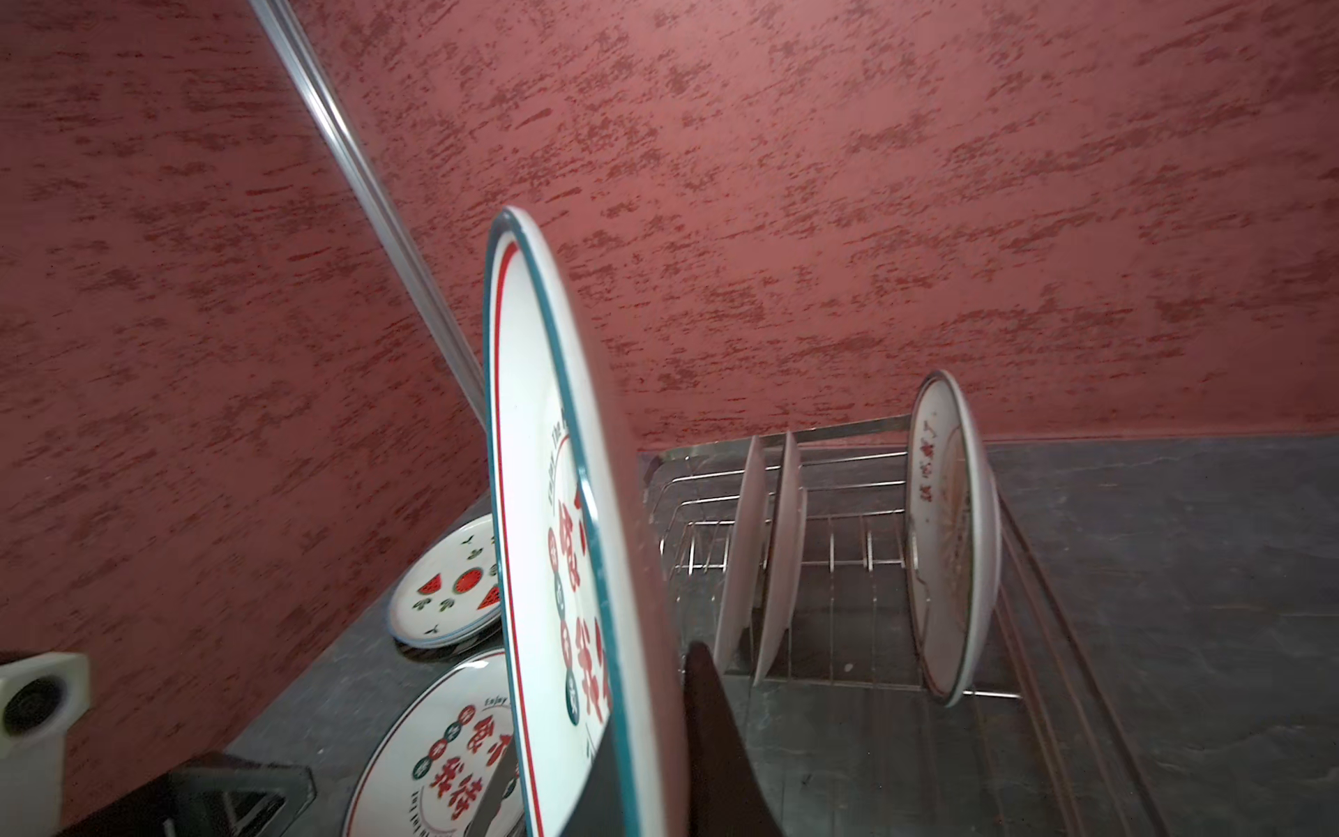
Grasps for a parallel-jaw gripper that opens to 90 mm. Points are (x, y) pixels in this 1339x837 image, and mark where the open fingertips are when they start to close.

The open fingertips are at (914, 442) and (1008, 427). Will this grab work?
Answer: Yes

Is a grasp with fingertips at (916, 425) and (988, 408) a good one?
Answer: Yes

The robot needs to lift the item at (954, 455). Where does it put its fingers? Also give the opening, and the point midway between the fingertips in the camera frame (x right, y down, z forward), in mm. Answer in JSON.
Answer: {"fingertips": [[906, 402], [994, 425]], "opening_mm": 59, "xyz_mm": [189, 4, 311]}

